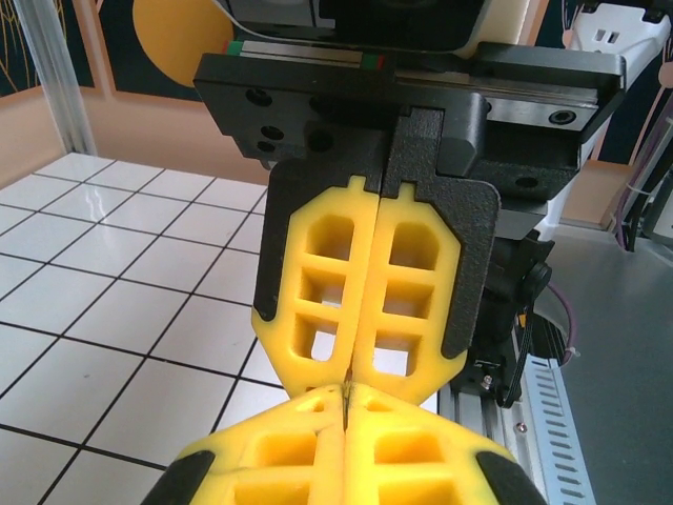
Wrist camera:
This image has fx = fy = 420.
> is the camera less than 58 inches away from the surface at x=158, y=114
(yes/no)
Yes
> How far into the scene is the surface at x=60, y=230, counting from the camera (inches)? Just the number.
23.1
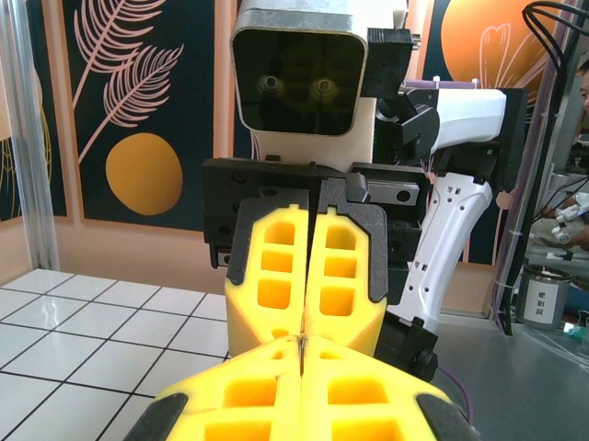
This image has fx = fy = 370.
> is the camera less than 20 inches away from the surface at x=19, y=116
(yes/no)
No
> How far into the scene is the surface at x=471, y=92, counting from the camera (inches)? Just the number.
14.3
